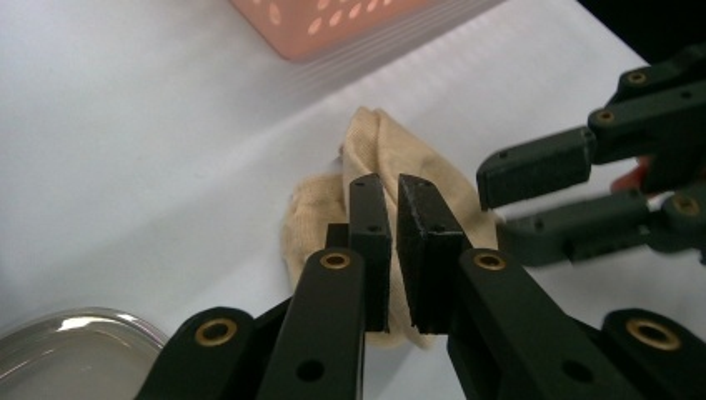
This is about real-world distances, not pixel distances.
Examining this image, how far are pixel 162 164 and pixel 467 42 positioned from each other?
0.220m

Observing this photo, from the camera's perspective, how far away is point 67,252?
12.7 centimetres

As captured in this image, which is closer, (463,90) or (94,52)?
(94,52)

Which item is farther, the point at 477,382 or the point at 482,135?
the point at 482,135

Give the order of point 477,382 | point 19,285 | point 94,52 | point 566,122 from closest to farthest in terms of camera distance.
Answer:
point 477,382, point 19,285, point 94,52, point 566,122

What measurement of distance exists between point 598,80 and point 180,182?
33.6 cm

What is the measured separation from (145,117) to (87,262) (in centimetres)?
6.5

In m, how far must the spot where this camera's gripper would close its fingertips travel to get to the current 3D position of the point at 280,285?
0.063

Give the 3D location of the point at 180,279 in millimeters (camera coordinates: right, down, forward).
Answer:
(-65, 30, 136)

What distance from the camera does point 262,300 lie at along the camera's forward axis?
143 mm

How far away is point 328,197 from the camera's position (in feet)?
0.551

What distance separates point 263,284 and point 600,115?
5.61 inches

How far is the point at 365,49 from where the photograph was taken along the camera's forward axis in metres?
0.221

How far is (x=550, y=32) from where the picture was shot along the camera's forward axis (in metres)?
0.311

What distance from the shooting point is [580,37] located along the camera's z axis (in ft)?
1.074

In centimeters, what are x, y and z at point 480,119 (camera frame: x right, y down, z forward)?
(8.2, -5.2, 23.3)

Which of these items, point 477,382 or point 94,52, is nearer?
point 477,382

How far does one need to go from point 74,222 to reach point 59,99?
0.181ft

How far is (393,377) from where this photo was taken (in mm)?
149

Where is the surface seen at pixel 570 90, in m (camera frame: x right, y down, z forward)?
(0.172, -0.087, 0.284)

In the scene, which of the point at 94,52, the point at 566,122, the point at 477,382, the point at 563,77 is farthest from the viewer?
the point at 563,77

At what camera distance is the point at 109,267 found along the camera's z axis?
0.424 feet

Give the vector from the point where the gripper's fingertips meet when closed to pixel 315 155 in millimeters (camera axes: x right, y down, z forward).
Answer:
(-28, -24, 67)

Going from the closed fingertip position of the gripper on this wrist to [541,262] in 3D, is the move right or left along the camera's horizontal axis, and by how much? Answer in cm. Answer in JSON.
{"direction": "right", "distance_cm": 5.1}

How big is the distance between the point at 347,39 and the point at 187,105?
10.6 centimetres

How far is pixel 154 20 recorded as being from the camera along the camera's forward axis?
0.177m

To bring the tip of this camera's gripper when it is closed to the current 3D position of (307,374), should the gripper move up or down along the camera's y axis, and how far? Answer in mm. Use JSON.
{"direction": "down", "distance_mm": 17}
